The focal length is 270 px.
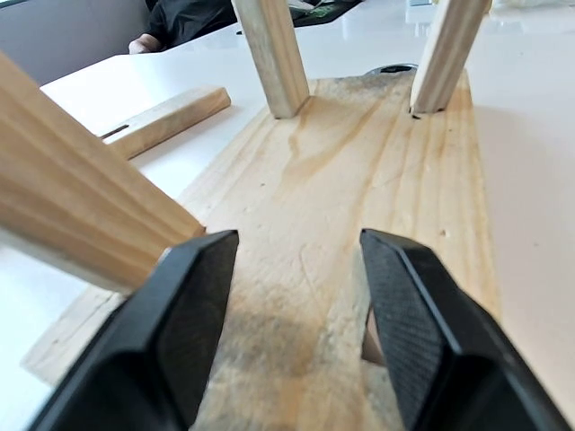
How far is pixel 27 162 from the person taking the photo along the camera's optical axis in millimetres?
80

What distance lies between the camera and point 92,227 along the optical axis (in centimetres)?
9.1

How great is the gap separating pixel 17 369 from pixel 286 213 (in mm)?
120

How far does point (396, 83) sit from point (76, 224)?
0.704 ft

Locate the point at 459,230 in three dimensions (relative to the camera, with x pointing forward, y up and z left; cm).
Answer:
(10.4, -0.1, -6.4)

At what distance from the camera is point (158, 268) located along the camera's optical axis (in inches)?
2.62

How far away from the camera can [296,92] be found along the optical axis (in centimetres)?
19.5

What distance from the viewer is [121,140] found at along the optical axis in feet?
0.73

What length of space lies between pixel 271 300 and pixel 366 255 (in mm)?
37

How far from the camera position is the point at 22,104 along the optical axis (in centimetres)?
8.1

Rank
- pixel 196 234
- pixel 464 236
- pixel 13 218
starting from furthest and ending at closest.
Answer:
pixel 196 234 → pixel 464 236 → pixel 13 218

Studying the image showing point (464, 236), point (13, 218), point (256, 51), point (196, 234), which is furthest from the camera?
point (256, 51)

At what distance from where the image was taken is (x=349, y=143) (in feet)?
0.52

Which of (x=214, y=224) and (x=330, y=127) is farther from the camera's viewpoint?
(x=330, y=127)

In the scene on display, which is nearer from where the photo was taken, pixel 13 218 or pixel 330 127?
pixel 13 218

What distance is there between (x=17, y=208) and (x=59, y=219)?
1.0 centimetres

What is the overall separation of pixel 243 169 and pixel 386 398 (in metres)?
0.13

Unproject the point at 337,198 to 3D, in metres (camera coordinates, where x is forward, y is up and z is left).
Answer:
(0.128, 0.014, -0.021)

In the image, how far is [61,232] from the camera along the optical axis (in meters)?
0.08

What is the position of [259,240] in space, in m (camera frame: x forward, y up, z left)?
(0.119, -0.005, 0.014)

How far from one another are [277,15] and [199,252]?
0.523 ft

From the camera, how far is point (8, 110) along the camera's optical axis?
0.254 feet

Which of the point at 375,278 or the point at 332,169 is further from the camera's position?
the point at 332,169
